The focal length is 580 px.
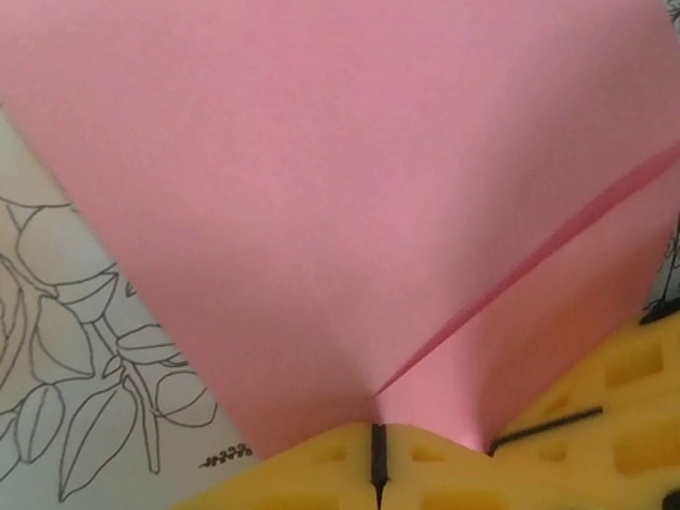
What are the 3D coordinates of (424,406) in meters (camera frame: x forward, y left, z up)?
(0.098, -0.014, -0.025)

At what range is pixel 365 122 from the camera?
86 mm

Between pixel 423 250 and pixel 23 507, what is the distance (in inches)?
2.68

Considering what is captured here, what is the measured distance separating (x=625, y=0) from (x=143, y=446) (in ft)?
0.346

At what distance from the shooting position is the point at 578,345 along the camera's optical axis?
0.344ft

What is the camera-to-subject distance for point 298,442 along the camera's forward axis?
9.2cm

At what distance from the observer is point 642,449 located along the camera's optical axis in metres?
0.079

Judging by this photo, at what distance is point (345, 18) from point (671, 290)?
0.081m

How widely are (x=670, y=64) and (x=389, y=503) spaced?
0.090m

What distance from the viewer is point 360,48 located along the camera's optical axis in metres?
0.084

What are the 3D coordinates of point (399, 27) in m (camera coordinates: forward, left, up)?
(0.085, -0.009, 0.034)

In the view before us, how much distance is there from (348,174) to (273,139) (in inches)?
0.49

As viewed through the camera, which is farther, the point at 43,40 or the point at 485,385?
the point at 485,385

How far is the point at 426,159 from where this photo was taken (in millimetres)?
90

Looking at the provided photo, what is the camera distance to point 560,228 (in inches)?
3.92

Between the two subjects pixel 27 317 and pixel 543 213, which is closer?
pixel 27 317

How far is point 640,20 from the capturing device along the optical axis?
0.097 meters

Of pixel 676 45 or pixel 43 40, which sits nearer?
pixel 43 40

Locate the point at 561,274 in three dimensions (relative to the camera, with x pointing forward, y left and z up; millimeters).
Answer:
(101, -39, -3)

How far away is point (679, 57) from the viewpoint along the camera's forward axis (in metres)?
0.101

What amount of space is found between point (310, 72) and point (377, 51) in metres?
0.011
